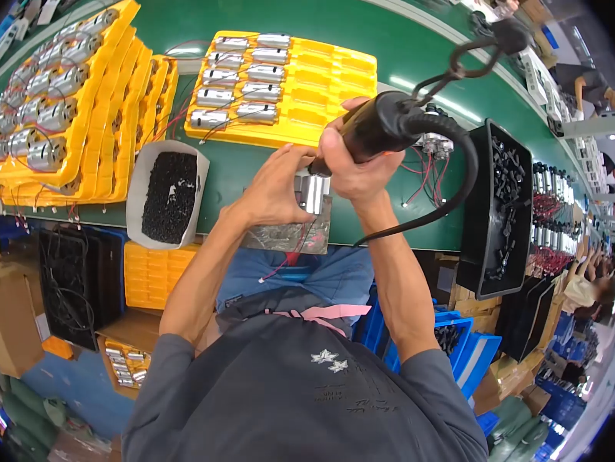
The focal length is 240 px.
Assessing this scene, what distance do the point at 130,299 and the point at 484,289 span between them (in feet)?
3.782

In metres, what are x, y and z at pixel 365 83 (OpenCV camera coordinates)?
(0.115, -0.283, 0.382)

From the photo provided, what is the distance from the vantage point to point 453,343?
693mm

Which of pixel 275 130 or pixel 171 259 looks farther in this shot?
pixel 171 259

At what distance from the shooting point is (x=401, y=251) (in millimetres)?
264

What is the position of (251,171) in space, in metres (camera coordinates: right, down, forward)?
(-0.093, -0.100, 0.379)

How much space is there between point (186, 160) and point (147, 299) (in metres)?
0.651

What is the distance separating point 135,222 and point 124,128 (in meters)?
0.143

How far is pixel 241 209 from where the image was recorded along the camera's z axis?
304mm

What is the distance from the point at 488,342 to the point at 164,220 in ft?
4.799

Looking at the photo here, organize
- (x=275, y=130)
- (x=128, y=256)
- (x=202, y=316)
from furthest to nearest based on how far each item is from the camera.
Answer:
1. (x=128, y=256)
2. (x=275, y=130)
3. (x=202, y=316)

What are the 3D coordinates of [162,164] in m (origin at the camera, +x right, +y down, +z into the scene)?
(-0.234, -0.109, 0.318)

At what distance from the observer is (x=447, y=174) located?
0.448 meters

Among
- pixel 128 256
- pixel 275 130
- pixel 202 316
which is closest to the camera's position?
pixel 202 316

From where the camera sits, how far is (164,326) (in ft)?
0.914

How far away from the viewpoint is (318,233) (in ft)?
1.281

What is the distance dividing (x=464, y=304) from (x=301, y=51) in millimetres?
1076

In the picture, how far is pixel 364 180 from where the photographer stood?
20.3 cm

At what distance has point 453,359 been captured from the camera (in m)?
0.676

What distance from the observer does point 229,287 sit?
505 mm

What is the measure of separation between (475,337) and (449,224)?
729 mm

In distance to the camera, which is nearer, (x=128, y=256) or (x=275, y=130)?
(x=275, y=130)
